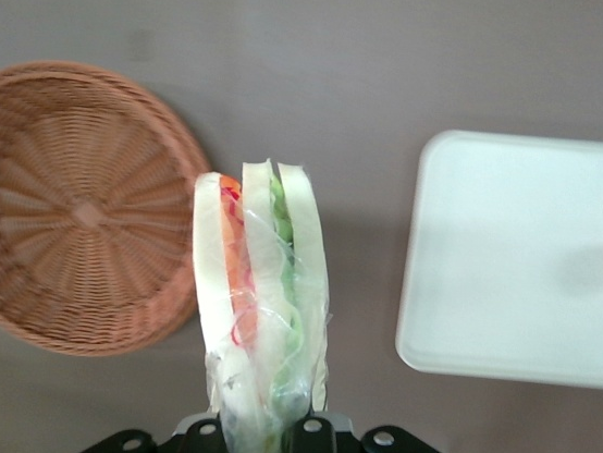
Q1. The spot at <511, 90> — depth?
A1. About 16.7in

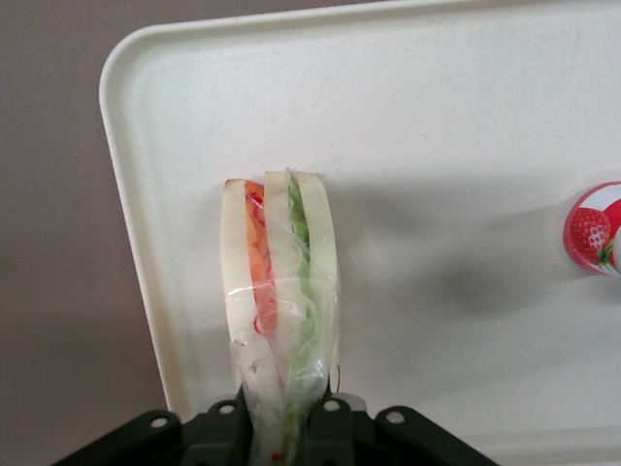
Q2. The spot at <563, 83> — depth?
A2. About 7.2in

